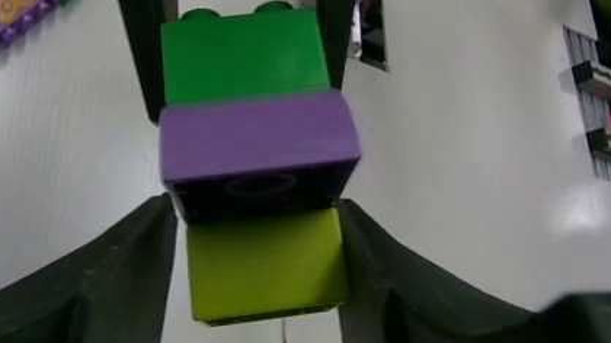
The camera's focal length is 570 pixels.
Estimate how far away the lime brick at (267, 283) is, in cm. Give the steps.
Physical size ≈ 2.0 cm
Edges: (260, 221), (272, 318)
Size in pixels = √((272 - 260)² + (318 - 221)²) = 98 px
Depth = focal length × physical size / size in pixels = 570 × 2.0 / 98 = 11.6 cm
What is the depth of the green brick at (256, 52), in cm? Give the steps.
Physical size ≈ 3.1 cm
Edges: (164, 62), (321, 46)
Size in pixels = √((321 - 164)² + (62 - 46)²) = 158 px
Depth = focal length × physical size / size in pixels = 570 × 3.1 / 158 = 11.2 cm
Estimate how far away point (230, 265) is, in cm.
11.6
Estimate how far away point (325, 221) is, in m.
0.12
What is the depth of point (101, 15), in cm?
44.9
